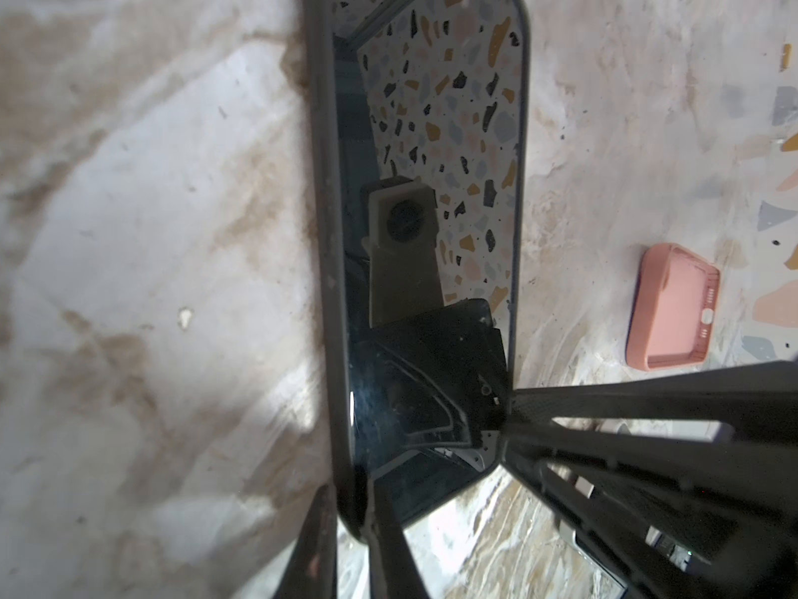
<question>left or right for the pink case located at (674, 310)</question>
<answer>right</answer>
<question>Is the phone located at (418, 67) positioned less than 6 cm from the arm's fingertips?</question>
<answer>nope</answer>
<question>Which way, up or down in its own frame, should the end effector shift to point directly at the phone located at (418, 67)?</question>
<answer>up</answer>
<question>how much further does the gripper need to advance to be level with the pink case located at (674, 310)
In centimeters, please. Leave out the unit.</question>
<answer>15.7</answer>
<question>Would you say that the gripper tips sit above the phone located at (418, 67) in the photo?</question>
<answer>nope</answer>
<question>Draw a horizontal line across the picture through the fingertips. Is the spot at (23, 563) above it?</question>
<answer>nope</answer>
